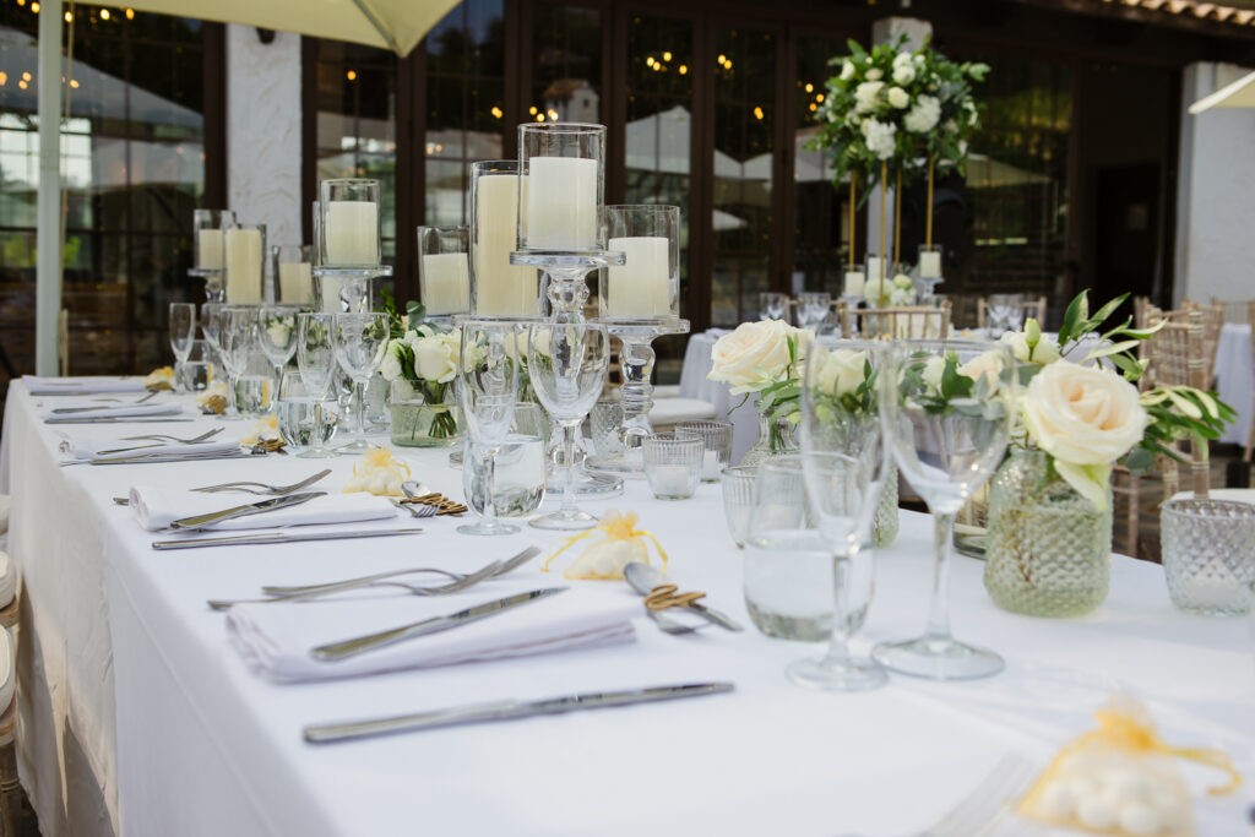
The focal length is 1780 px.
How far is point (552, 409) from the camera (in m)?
1.408
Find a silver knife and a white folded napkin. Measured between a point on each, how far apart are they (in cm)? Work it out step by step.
Silver knife: pixel (505, 713), depth: about 91.0 cm
White folded napkin: pixel (465, 642), depth: about 98.1 cm
Offset across the image: about 3.8 cm
Depth offset = 98.1 - 91.0 = 7.1 cm
Distance = sqrt(offset across the image^2 + depth offset^2) = sqrt(3.8^2 + 7.1^2) = 8.1 cm
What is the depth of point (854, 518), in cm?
94.3
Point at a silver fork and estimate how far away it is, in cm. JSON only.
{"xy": [374, 583], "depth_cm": 109.3}
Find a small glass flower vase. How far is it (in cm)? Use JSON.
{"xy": [1044, 541], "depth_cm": 109.6}
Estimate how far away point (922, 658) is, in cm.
99.8
